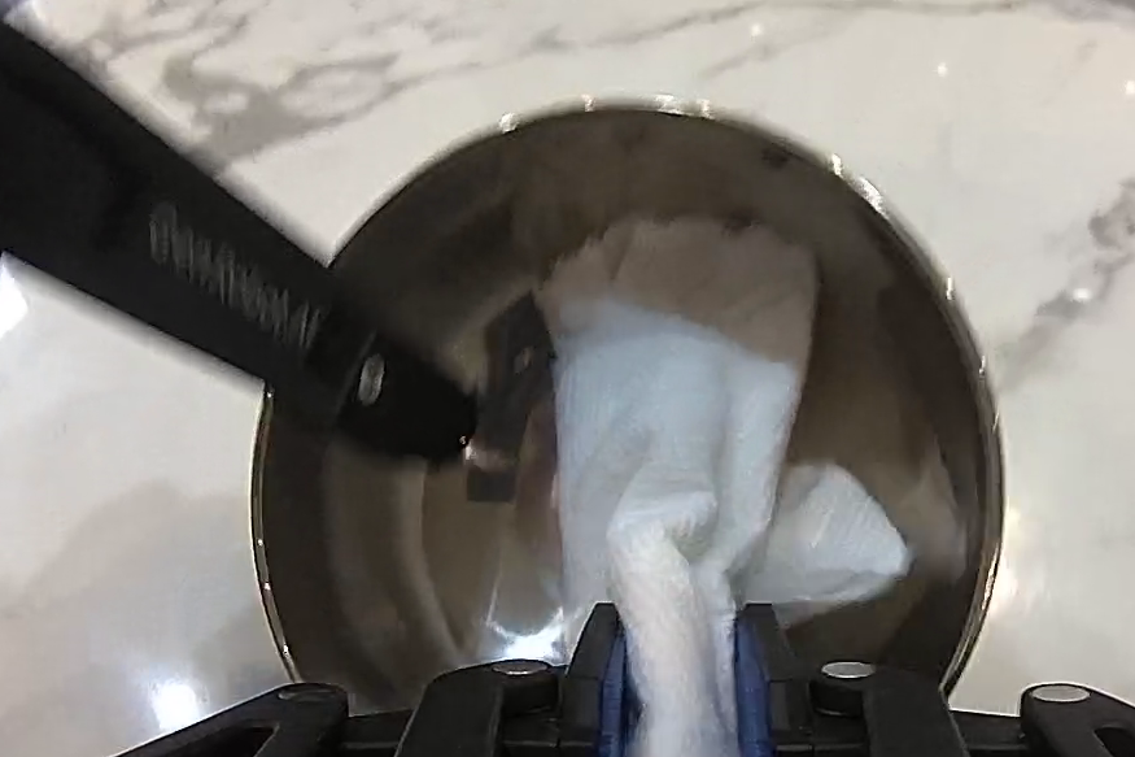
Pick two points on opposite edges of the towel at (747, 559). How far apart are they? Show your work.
True span ~ 5.2 cm
Edges: (562, 549), (904, 568)
Apparent span = sqrt((904 - 562)**2 + (568 - 549)**2) = 343 px
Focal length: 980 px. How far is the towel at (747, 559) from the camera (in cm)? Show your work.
Distance = focal length * true span / apparent span = 980 * 5.2 / 343 = 14.9 cm
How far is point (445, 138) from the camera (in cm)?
36.3
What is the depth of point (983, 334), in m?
0.28
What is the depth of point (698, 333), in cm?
15.1
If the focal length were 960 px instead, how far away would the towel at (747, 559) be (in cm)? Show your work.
Distance = focal length * true span / apparent span = 960 * 5.2 / 343 = 14.6 cm
